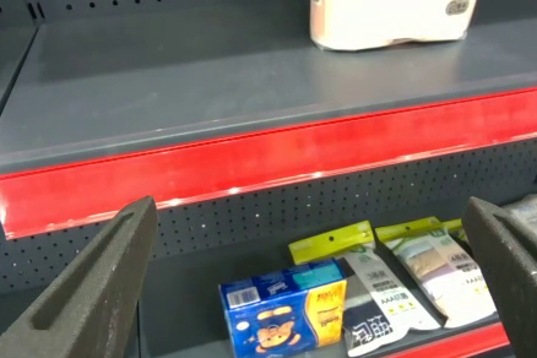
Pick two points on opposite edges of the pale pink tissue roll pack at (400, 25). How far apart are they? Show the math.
True size ~ 15.1 cm
Edge pixels: (310, 25), (467, 25)
Size in the image = 467 - 310 = 157 px
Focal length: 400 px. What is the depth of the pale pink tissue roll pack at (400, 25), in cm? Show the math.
Depth = focal length * true size / size in the image = 400 * 15.1 / 157 = 38.5 cm
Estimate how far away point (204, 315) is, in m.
0.661
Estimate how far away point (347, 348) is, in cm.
59.3
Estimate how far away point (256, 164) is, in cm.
28.0
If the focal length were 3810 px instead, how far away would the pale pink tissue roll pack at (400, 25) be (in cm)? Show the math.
Depth = focal length * true size / size in the image = 3810 * 15.1 / 157 = 366.4 cm
